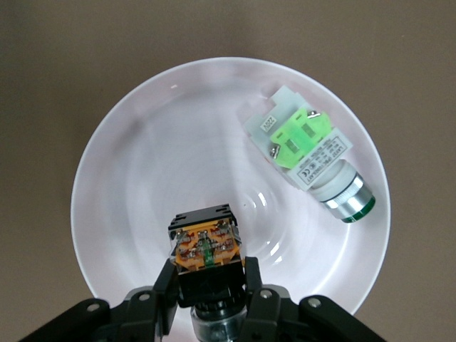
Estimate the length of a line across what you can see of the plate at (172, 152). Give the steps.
Real size: about 17.7 cm
Opposite edges: (75, 179), (387, 188)
Apparent size = sqrt((387 - 75)^2 + (188 - 179)^2) = 312 px
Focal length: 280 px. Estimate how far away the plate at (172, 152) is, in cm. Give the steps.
Depth = focal length * real size / apparent size = 280 * 17.7 / 312 = 15.9 cm
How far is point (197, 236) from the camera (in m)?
0.15
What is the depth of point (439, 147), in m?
0.17
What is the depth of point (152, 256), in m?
0.18
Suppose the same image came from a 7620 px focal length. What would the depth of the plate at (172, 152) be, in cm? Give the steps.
Depth = focal length * real size / apparent size = 7620 * 17.7 / 312 = 432.3 cm
